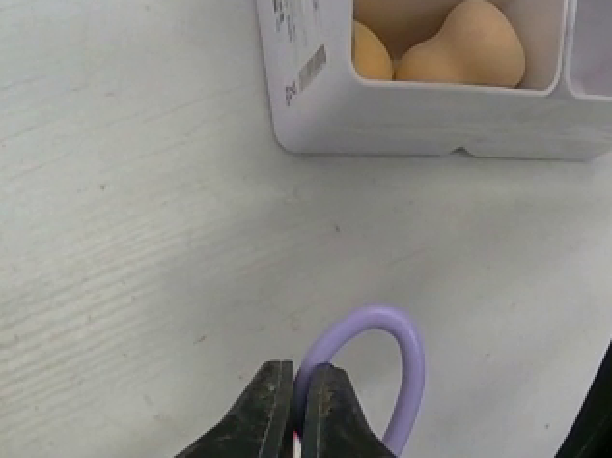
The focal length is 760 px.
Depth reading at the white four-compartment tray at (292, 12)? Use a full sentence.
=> The range from the camera to the white four-compartment tray at (292, 12) is 29.9 cm.
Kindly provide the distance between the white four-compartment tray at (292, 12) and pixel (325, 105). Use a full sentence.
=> The Euclidean distance from the white four-compartment tray at (292, 12) to pixel (325, 105) measures 4.1 cm.
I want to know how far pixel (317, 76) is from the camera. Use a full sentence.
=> Seen from the camera, pixel (317, 76) lies at a depth of 28.0 cm.
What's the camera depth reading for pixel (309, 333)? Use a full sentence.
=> In camera coordinates, pixel (309, 333) has a depth of 30.7 cm.
